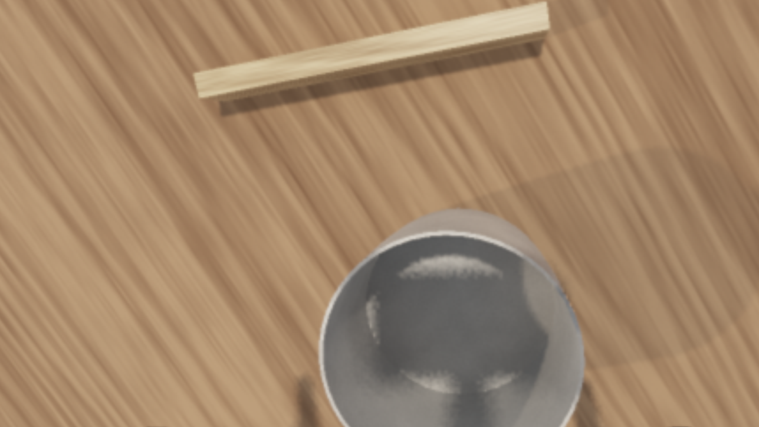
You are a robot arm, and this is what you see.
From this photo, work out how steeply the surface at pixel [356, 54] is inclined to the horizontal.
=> 0 degrees.
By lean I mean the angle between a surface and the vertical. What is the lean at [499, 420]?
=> 1 degree.
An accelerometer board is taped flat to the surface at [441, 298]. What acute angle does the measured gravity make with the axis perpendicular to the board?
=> 0 degrees.
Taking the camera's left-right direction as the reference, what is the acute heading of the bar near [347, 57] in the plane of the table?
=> 10 degrees.
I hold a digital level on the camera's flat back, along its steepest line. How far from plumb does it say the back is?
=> 77 degrees.
